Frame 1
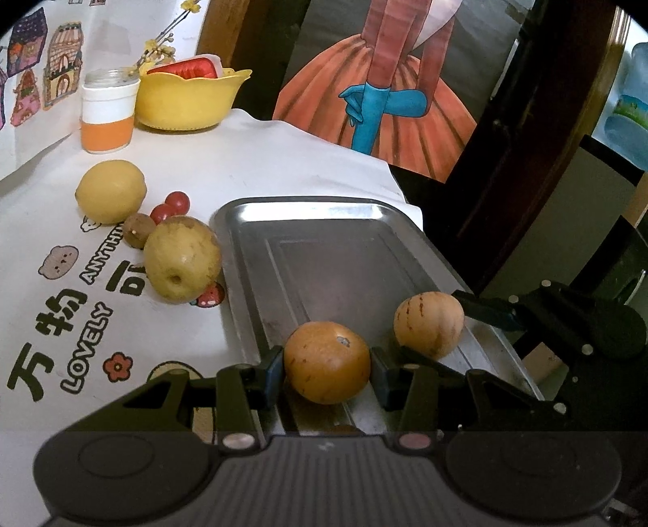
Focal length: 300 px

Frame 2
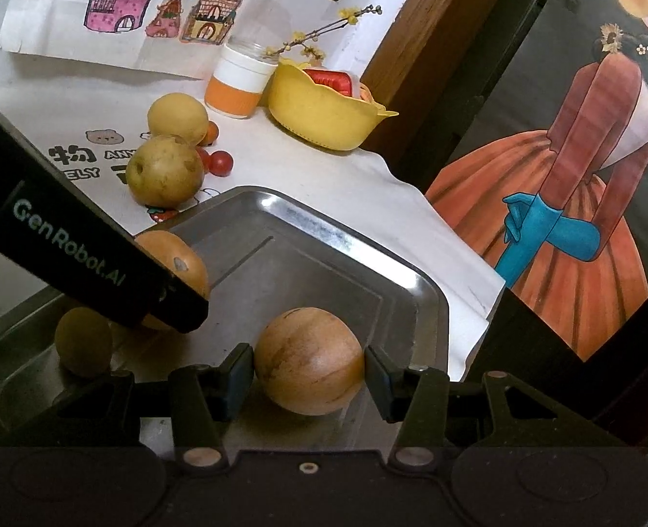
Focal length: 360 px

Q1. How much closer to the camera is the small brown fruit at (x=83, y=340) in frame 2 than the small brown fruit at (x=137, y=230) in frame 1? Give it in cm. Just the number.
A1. 6.6

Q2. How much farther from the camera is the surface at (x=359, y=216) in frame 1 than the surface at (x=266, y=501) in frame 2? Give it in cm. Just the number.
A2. 27.7

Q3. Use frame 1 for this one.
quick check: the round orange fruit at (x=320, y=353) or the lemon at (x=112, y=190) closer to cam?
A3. round orange fruit

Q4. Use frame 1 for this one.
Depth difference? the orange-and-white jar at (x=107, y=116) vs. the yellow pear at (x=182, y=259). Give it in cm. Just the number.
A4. 10.3

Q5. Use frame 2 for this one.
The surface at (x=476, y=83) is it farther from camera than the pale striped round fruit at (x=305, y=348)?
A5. Yes

